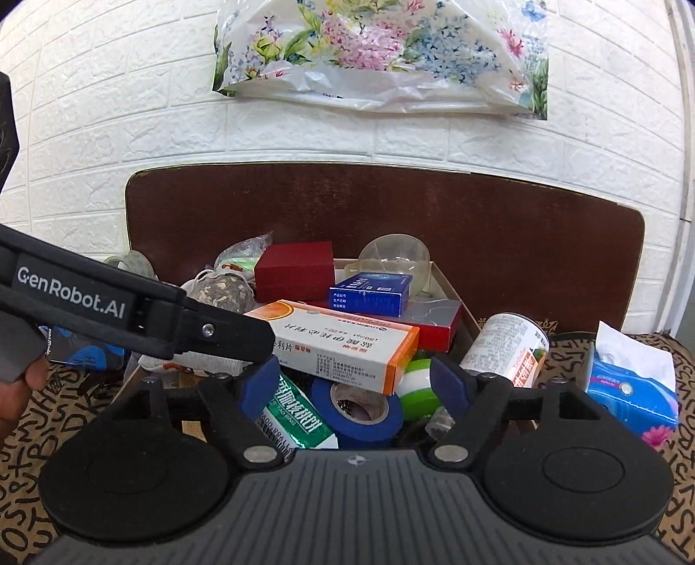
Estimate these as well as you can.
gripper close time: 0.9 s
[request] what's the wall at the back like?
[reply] It's a white wall with a brick pattern.
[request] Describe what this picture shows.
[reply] A black gripper faces an open box piled with small packages, tape and other odds and ends, with a dark brown board and a white brick-patterned wall behind it.
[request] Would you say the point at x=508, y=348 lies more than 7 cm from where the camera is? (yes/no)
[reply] Yes
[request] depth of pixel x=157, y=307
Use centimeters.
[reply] Approximately 7.8 cm.
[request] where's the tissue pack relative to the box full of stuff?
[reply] The tissue pack is to the right of the box.
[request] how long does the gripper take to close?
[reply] 0.9 s
